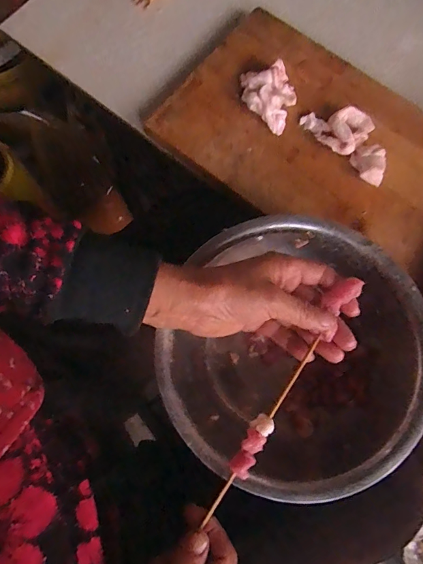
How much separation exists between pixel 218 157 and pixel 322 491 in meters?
0.321

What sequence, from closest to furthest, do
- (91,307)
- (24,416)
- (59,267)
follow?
1. (24,416)
2. (59,267)
3. (91,307)

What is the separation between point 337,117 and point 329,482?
0.343 m

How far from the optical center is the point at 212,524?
279 mm

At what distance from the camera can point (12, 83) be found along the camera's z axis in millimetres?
689

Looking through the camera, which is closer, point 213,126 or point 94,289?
point 94,289

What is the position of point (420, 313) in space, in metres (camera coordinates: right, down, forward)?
(0.174, 0.026, 0.318)

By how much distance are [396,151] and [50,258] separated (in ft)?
1.181

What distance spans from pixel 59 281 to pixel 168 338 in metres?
0.104

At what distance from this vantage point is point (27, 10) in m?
0.471

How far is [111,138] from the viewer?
2.221 ft

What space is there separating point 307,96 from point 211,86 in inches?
4.19

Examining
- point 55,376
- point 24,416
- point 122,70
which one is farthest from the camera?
point 122,70

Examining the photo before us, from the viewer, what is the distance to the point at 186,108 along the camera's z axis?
16.51 inches

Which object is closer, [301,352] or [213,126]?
[301,352]

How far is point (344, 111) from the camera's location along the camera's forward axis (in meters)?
0.401

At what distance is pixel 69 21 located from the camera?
0.469 m

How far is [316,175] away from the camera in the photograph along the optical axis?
0.401 meters

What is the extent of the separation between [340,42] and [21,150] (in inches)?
23.85

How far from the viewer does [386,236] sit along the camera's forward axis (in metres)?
0.385

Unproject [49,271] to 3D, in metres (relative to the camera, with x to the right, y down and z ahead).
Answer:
(-0.109, -0.007, 0.257)

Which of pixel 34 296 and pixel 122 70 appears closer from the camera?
pixel 34 296

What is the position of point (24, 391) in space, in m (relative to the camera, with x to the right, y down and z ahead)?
(-0.112, 0.065, 0.229)
